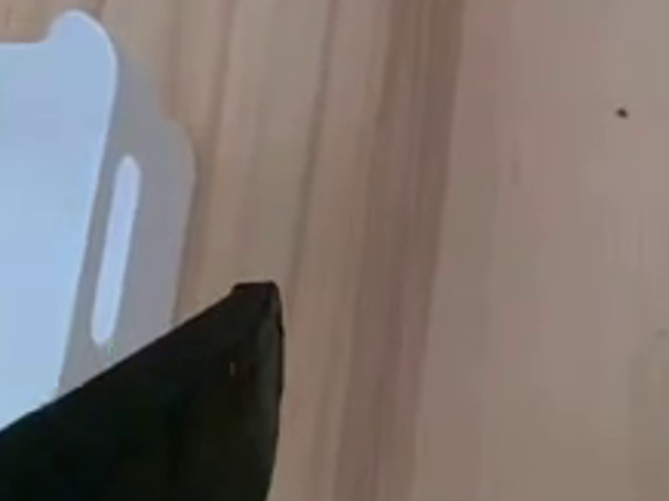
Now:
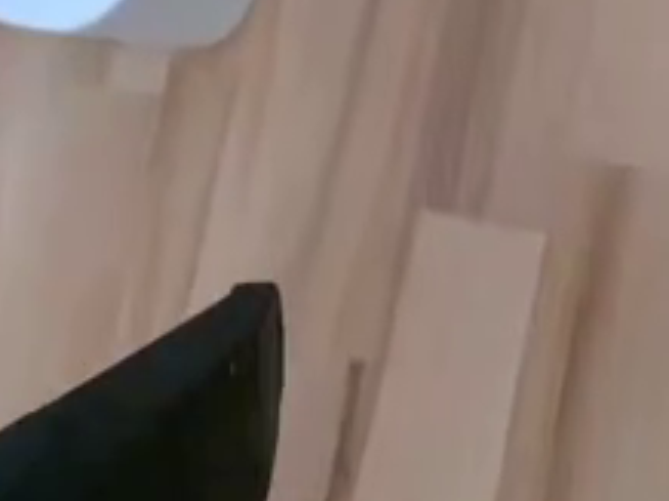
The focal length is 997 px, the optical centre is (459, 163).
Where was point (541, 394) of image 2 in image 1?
out of view
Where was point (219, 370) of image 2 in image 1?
on the gripper
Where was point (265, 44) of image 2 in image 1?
hidden
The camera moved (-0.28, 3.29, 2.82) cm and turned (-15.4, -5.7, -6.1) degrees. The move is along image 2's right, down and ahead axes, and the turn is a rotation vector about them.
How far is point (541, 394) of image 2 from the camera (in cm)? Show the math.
Match in image 1: out of view, so can't triangulate
Depth by eye ≈ 30.6 cm
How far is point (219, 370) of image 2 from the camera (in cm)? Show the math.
Match in image 1: it moves with the camera, so can't triangulate
Depth by eye ≈ 8.3 cm
